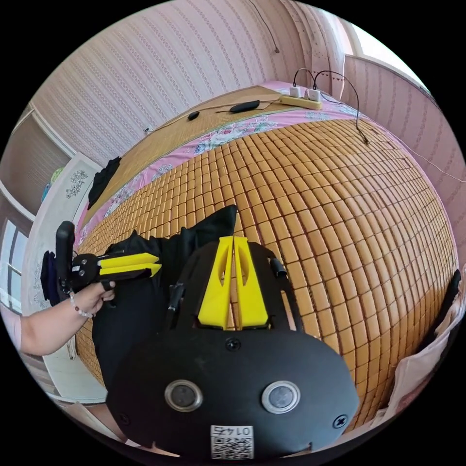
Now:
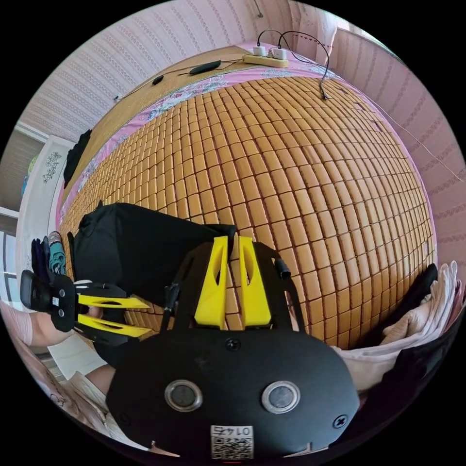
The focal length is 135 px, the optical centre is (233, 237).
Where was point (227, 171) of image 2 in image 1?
[318, 216]
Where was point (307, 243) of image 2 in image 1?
[388, 279]
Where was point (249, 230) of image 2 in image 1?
[348, 274]
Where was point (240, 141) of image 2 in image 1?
[320, 186]
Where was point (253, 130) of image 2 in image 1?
[327, 176]
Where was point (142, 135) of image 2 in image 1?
[194, 168]
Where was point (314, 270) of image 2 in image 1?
[394, 301]
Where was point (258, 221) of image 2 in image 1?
[354, 265]
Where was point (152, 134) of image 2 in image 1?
[209, 168]
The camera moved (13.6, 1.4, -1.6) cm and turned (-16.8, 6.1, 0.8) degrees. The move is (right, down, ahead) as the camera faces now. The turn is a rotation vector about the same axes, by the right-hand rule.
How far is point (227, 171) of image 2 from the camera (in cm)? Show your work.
In image 1: (318, 216)
Lens distortion: too large to triangulate
Depth by eye ≈ 22.0 cm
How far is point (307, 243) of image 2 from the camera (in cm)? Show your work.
In image 1: (388, 279)
Lens distortion: too large to triangulate
Depth by eye ≈ 18.3 cm
